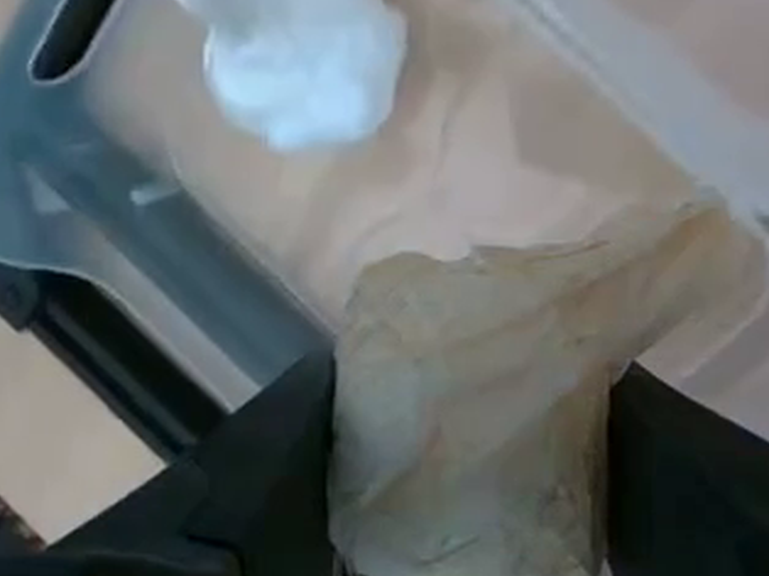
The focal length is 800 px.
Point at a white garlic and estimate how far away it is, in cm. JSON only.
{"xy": [304, 42], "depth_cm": 19.4}
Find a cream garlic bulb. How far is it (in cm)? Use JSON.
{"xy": [466, 425], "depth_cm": 8.7}
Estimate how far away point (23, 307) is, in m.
0.283
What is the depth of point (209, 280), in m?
0.266
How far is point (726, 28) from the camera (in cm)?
20.5
